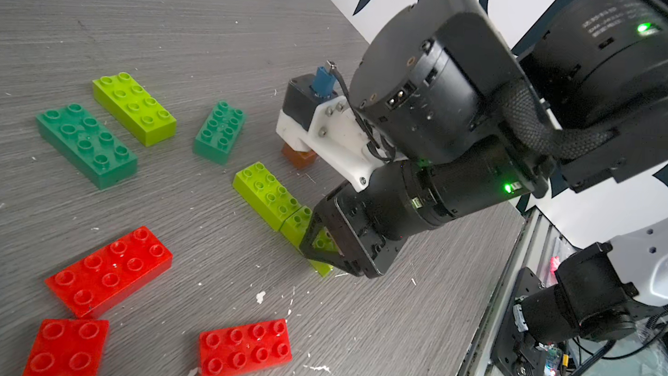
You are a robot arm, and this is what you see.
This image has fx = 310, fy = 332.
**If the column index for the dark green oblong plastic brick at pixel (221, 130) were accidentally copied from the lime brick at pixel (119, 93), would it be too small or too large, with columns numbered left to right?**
Too small

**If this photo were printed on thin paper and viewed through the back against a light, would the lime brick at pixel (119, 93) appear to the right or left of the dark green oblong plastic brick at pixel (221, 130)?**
Right

